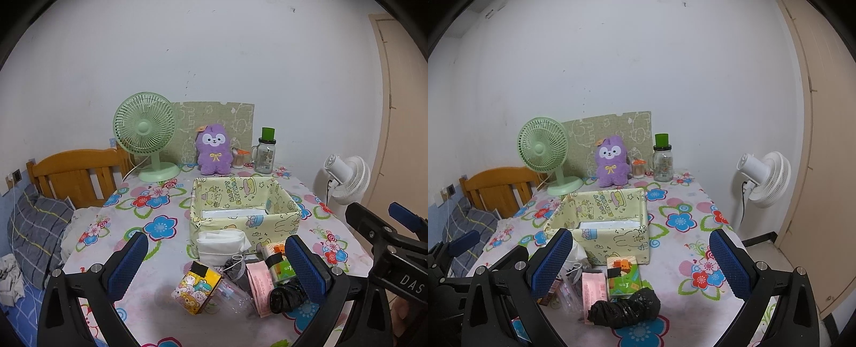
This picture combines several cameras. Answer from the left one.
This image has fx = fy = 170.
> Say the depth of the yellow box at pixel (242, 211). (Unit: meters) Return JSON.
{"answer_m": 0.409}
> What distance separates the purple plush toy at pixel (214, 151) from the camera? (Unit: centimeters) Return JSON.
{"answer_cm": 61.7}
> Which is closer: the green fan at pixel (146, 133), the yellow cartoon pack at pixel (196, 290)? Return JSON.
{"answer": "yellow cartoon pack"}
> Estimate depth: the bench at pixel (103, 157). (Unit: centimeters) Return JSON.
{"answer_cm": 64.8}
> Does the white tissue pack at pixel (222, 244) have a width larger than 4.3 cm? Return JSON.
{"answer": true}
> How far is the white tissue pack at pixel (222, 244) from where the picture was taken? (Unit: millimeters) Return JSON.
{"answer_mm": 229}
